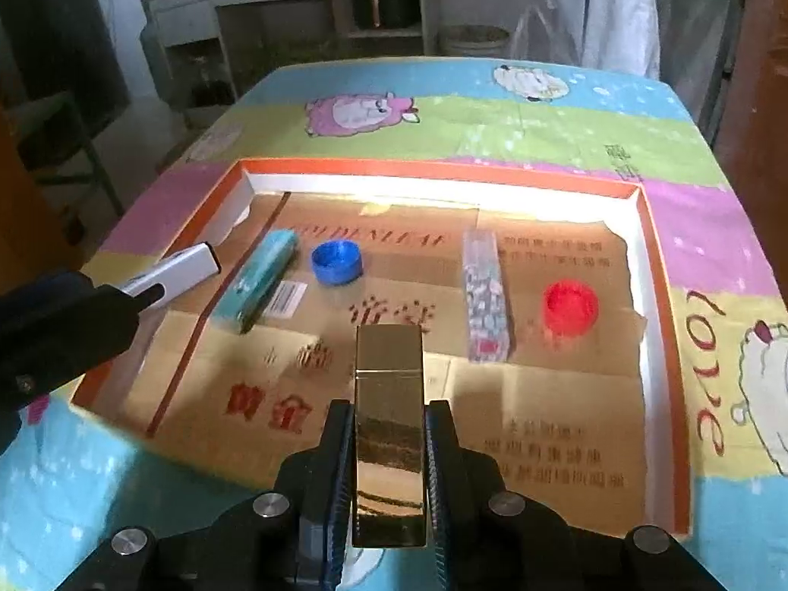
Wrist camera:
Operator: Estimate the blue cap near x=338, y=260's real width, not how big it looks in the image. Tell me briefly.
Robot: 3.3 centimetres, roughly.
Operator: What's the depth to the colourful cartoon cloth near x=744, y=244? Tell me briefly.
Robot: 27.8 centimetres, roughly.
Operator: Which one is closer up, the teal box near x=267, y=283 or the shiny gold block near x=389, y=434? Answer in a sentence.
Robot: The shiny gold block is the nearer one.
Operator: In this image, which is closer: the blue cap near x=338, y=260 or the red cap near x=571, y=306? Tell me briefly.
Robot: Should be the red cap.
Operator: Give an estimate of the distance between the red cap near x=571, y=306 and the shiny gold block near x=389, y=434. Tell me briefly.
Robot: Somewhere around 16.0 centimetres.
